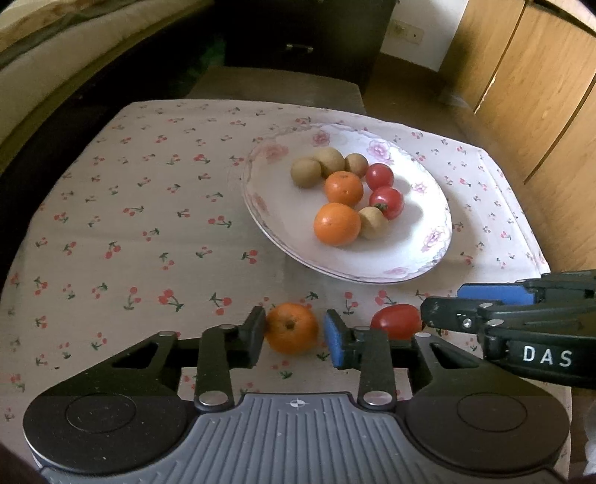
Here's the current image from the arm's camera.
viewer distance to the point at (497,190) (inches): 12.3
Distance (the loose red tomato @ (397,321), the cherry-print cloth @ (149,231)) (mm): 199
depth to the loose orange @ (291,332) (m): 0.152
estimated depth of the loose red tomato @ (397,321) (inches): 6.8
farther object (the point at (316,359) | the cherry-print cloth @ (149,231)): cherry-print cloth @ (149,231)
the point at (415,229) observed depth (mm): 236
